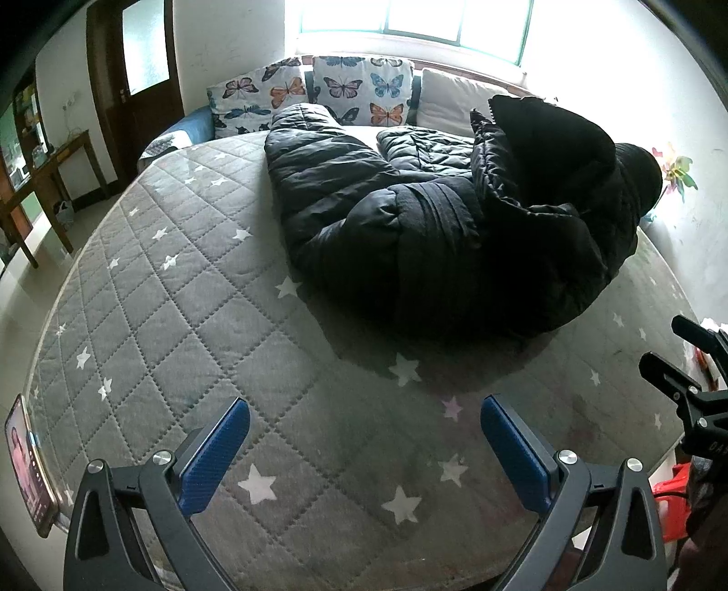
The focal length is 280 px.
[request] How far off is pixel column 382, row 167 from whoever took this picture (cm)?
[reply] 24.2
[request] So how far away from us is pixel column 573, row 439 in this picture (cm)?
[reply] 16.4
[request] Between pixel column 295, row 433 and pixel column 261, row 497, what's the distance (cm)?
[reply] 5.0
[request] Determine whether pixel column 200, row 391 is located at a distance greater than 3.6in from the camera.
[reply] yep
